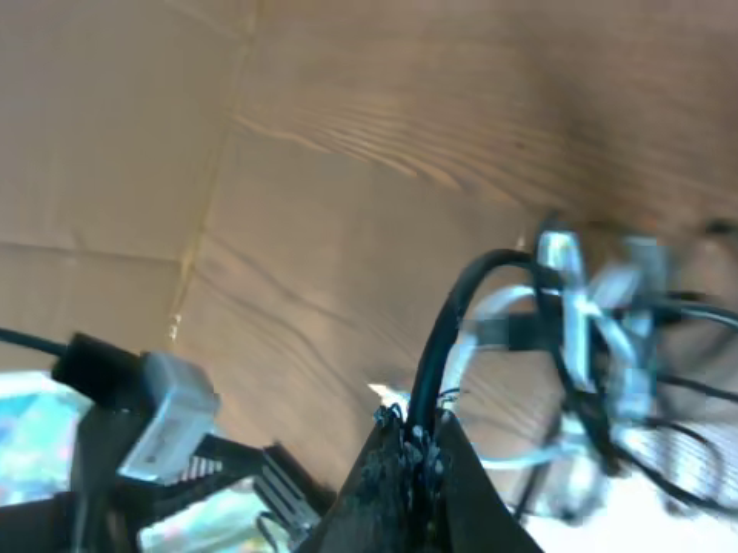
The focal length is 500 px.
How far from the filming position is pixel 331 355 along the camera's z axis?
606 millimetres

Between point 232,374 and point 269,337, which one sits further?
point 232,374

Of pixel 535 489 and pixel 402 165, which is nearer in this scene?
pixel 535 489

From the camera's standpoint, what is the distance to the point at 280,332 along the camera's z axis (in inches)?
27.05

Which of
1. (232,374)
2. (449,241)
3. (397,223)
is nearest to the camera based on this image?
(449,241)

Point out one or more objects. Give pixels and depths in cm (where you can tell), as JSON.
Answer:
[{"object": "grey-white connector", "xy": [165, 407], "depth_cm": 20.5}, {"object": "black cable", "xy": [448, 332]}]

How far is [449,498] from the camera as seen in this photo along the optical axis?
0.208ft

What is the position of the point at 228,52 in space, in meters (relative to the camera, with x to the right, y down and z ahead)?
(-0.226, -0.362, 0.820)

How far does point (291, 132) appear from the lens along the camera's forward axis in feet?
2.321

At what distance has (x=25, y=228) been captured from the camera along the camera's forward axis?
0.739 metres

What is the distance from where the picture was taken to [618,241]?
1.218 feet

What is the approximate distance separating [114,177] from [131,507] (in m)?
0.668

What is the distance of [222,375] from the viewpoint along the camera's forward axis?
791mm

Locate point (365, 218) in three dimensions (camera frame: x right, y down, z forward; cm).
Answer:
(-0.3, -6.7, 58.1)

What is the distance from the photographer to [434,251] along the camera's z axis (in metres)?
0.504

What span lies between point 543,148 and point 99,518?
398 mm

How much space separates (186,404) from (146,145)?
2.285 ft

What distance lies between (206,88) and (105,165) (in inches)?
7.75
